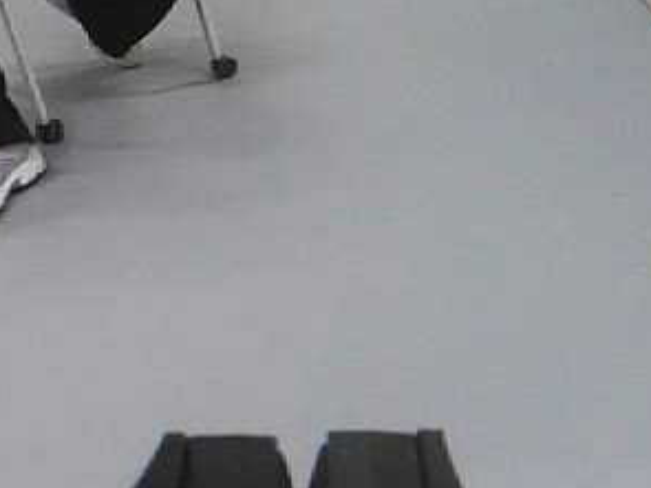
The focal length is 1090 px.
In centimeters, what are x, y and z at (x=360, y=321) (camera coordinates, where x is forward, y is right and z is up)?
(163.5, 5.2, -11.6)

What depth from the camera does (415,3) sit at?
275.9cm

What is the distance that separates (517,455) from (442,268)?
1.437 ft

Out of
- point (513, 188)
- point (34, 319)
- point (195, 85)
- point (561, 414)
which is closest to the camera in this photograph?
point (561, 414)

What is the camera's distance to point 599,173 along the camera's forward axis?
193.7 cm

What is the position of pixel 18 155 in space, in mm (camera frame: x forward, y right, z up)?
(2073, -586, 169)

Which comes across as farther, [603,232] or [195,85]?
[195,85]

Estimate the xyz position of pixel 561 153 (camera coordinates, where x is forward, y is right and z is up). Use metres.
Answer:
(2.015, 0.432, 0.166)

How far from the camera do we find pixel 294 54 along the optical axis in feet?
8.391

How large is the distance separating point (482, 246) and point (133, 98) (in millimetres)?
1010

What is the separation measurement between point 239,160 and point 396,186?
0.338 m

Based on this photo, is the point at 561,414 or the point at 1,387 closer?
the point at 561,414

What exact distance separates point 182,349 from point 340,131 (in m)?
0.733

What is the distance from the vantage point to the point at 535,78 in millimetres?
2302

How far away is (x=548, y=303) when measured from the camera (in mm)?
1627

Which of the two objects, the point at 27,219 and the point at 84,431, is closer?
the point at 84,431

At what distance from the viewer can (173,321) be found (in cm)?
168.6

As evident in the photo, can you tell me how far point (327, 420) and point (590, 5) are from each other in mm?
1555

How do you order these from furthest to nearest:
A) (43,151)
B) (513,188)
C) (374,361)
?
(43,151)
(513,188)
(374,361)

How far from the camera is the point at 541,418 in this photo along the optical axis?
1417 mm

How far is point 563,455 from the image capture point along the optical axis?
4.452 feet

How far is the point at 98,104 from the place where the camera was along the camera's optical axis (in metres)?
2.437

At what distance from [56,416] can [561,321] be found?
0.730 metres
